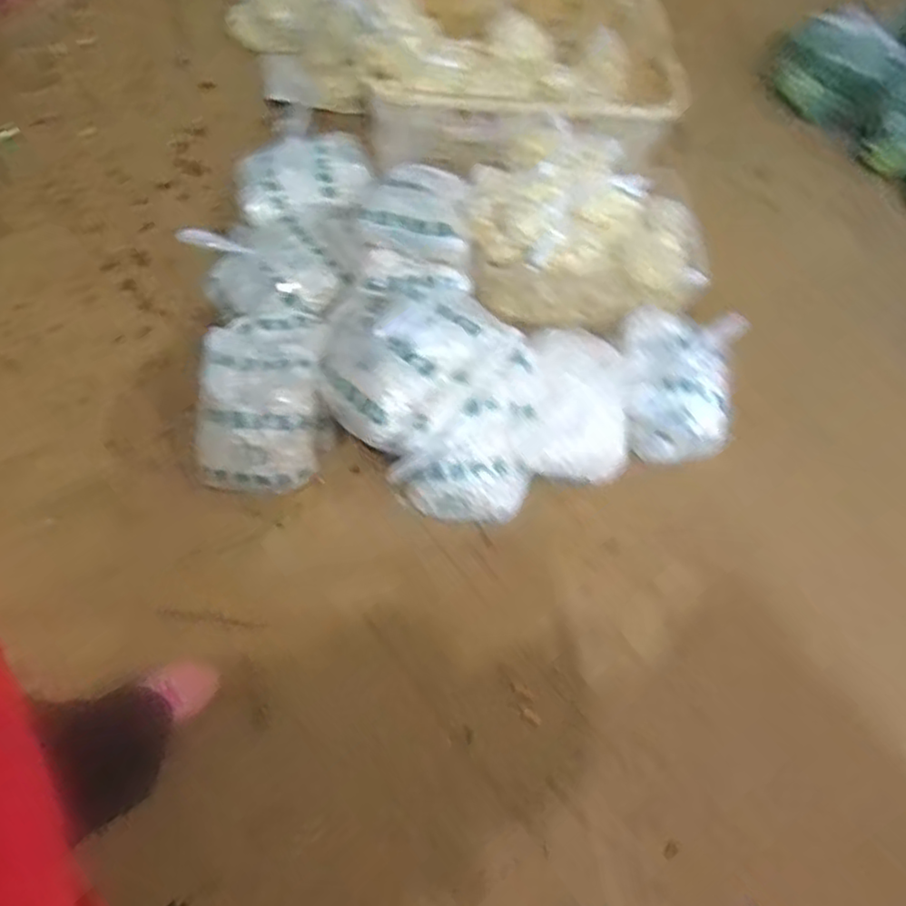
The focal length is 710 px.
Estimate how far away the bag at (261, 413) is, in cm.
132.1
